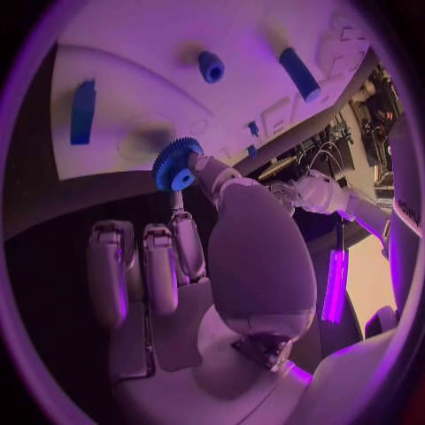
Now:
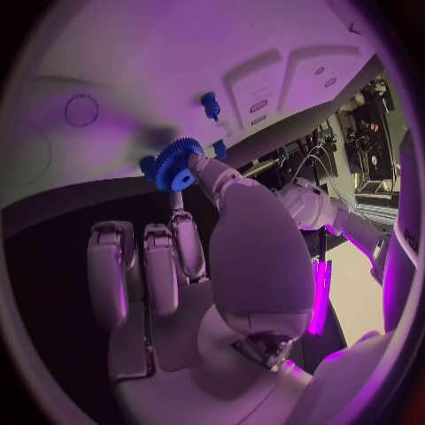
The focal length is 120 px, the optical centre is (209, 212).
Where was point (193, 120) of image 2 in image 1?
[240, 135]
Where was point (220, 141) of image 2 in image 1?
[252, 146]
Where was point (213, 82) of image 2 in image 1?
[255, 116]
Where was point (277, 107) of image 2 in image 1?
[290, 121]
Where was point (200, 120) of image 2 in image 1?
[244, 135]
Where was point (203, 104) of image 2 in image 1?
[248, 126]
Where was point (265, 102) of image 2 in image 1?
[282, 120]
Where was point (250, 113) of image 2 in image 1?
[273, 128]
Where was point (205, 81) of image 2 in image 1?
[252, 116]
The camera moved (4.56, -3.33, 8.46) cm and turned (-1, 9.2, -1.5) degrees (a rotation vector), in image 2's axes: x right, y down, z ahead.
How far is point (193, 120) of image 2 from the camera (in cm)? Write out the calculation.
Same point in image 1: (240, 135)
Lens distortion: too large to triangulate
Depth by eye ≈ 11.8 cm
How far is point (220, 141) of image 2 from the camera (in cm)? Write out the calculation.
Same point in image 1: (252, 146)
Lens distortion: too large to triangulate
Depth by eye ≈ 19.2 cm
